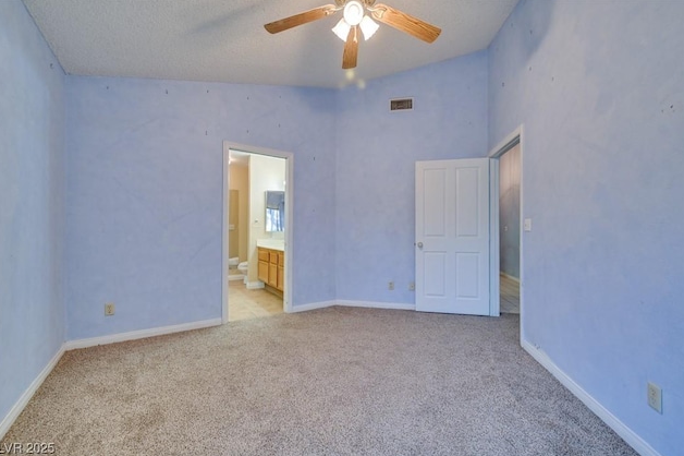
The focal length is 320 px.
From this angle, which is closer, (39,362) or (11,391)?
(11,391)

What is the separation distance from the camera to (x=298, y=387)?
2178 millimetres

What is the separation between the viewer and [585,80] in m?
1.99

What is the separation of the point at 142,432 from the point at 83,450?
0.25 metres

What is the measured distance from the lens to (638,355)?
5.17 ft

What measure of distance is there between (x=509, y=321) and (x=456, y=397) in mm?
2003

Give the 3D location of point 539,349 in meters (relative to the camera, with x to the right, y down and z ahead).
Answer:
(1.60, 0.99, 2.61)

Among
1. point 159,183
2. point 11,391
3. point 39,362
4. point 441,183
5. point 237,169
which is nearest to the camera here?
point 11,391

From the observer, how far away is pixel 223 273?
12.0ft

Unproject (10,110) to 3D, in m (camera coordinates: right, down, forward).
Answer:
(-1.95, -0.69, 1.90)

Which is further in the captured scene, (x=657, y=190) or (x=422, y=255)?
(x=422, y=255)

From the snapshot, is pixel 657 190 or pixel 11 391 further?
pixel 11 391

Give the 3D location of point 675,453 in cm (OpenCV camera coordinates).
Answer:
(143, 96, 137)

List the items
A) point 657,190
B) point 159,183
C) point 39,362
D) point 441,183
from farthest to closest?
point 441,183
point 159,183
point 39,362
point 657,190

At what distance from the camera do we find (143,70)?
3109mm

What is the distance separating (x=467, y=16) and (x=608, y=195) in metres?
2.18

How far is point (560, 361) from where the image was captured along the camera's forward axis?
229cm

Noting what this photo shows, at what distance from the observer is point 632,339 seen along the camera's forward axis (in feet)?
5.31

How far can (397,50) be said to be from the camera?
3.48m

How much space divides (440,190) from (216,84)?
2899 millimetres

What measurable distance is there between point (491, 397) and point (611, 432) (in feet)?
1.94

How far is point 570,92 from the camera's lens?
7.05ft

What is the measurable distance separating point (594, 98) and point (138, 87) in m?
3.83
